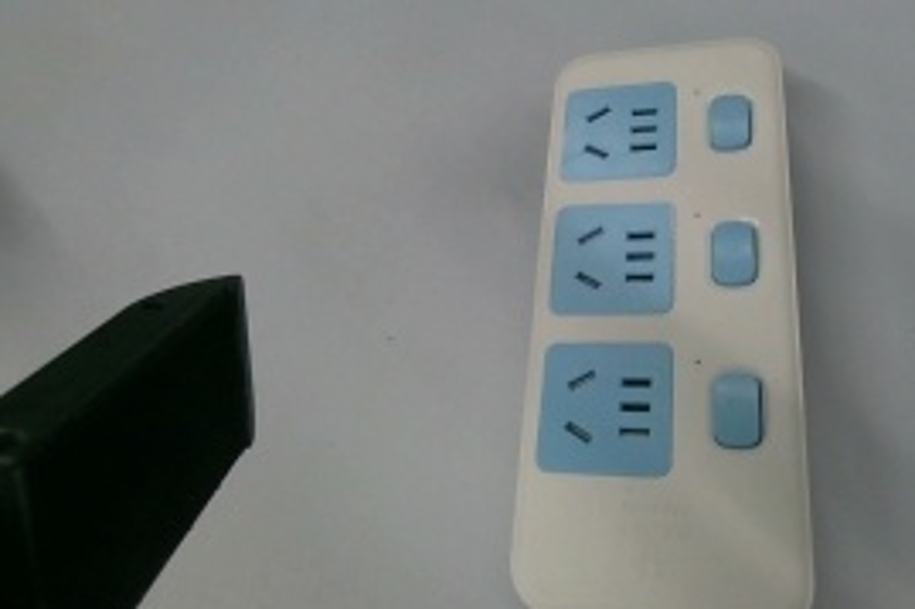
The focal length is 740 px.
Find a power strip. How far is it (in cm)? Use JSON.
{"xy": [664, 529], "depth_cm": 17.3}
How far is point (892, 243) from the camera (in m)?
0.216
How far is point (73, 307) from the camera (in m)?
0.298
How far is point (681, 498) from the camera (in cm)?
17.5
